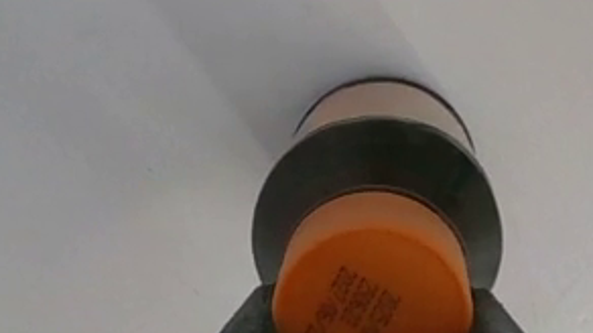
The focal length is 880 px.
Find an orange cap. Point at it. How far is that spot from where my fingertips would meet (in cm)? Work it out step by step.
Where the fingertips would meet: at (376, 306), depth: about 14.9 cm
Orange cap: at (372, 289), depth: about 11.9 cm
Ahead = object depth - fingertip depth = 11.9 - 14.9 = -3.0 cm
Right of the fingertips: about 0.0 cm
Down from the fingertips: about -0.6 cm
Total distance = sqrt(ahead^2 + right^2 + down^2) = sqrt((-3.0)^2 + 0.0^2 + (-0.6)^2) = 3.1 cm
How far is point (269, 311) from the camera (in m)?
0.127
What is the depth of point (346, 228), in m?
0.119
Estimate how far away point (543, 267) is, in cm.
22.1
